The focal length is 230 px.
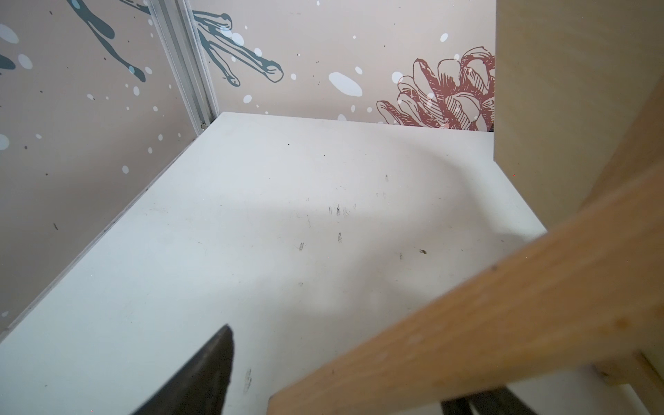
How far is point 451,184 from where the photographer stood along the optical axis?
30.4cm

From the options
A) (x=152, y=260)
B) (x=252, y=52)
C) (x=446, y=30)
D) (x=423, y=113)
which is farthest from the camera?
(x=423, y=113)

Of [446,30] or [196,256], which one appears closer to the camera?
[196,256]

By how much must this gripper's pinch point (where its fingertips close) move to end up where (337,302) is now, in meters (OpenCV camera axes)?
(0.005, 0.025, 0.094)

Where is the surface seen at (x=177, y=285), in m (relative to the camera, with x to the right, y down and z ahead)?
(-0.130, 0.065, 0.198)

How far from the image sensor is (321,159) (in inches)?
13.26

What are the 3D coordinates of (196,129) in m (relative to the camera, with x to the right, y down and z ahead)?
(-0.261, -0.134, 0.456)

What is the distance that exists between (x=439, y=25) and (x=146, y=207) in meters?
0.467

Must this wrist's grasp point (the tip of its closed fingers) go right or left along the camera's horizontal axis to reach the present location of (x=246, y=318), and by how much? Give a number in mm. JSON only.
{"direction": "left", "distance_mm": 65}

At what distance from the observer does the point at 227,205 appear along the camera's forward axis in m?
0.265

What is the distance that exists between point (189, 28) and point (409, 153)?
40.0 centimetres

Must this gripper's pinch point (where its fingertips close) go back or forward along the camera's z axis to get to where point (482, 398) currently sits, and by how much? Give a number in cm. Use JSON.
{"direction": "back", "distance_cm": 3.4}

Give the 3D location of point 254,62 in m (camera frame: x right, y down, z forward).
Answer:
(-0.135, -0.232, 0.410)

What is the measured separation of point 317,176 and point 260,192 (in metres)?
0.075

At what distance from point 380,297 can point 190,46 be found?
18.34 inches

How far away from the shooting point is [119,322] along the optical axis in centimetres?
17.7

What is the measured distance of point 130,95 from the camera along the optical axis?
0.323 m

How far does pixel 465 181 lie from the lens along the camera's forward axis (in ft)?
1.016

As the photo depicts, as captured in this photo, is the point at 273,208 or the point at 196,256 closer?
the point at 196,256

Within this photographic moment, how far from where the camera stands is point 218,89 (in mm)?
444

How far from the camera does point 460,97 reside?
41.7 centimetres

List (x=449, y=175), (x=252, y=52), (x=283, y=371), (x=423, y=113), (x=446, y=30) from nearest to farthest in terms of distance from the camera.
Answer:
(x=283, y=371)
(x=449, y=175)
(x=446, y=30)
(x=252, y=52)
(x=423, y=113)

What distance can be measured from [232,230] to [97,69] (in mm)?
254

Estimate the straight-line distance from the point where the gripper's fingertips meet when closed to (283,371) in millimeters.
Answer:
88

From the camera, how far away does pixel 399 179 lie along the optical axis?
0.307 m

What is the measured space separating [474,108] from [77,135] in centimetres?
58.0
